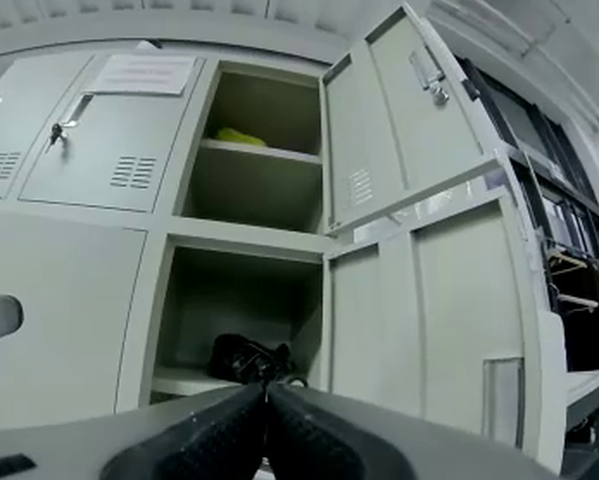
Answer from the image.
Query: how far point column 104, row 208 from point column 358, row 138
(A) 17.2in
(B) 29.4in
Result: (A) 17.2in
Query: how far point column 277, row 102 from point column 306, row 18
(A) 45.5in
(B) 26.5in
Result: (A) 45.5in
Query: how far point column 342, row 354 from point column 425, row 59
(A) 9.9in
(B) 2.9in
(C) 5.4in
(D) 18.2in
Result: (D) 18.2in
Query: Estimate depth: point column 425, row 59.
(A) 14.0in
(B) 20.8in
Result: (A) 14.0in
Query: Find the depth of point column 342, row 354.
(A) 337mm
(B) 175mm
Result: (A) 337mm
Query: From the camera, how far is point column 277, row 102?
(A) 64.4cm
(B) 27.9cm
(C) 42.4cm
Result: (A) 64.4cm
